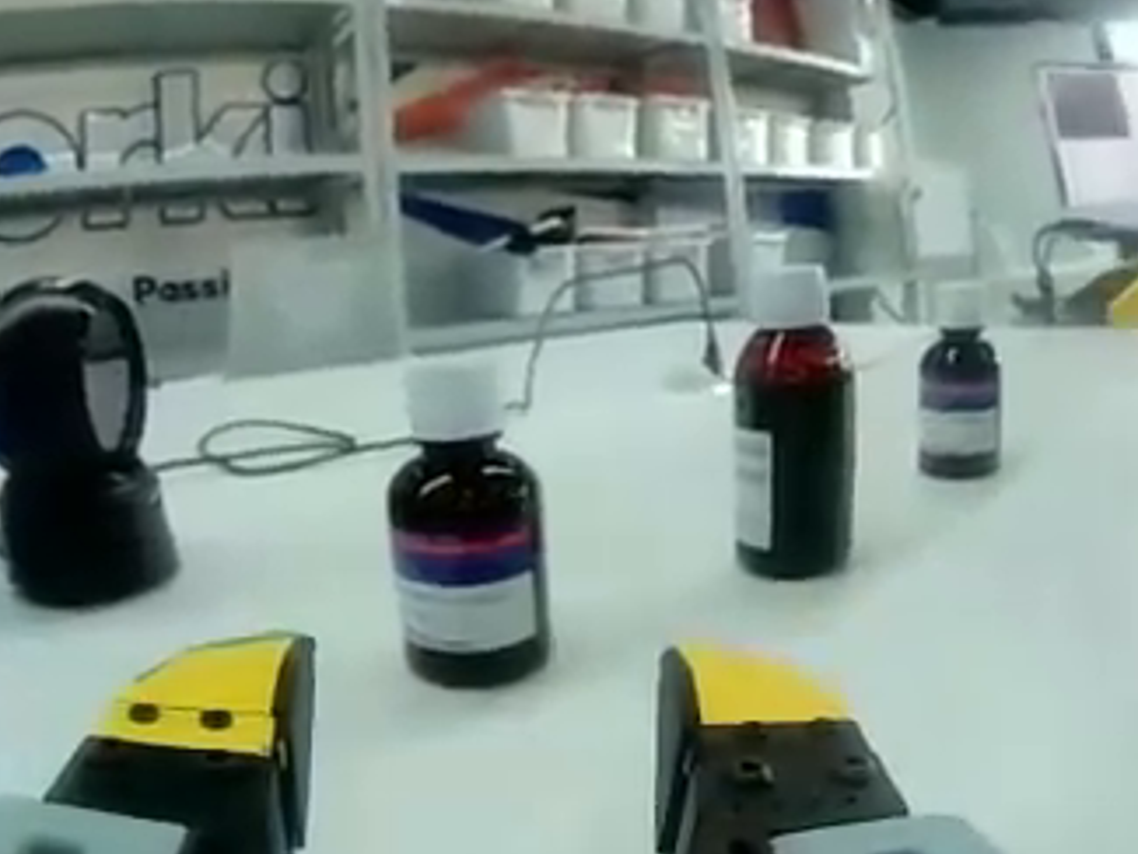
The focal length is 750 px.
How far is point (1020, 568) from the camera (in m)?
0.210
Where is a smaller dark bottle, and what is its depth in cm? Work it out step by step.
Location: (460, 498)
Endpoints: (390, 531), (540, 519)
Span in the image = √((540 − 390)² + (531 − 519)²) = 150 px
True span ≈ 4.2 cm
Distance = focal length × true span ÷ span in the image = 750 × 4.2 ÷ 150 = 21.0 cm
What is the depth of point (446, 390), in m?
0.200
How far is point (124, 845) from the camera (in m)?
0.058
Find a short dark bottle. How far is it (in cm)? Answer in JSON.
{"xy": [957, 376], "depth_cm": 30.9}
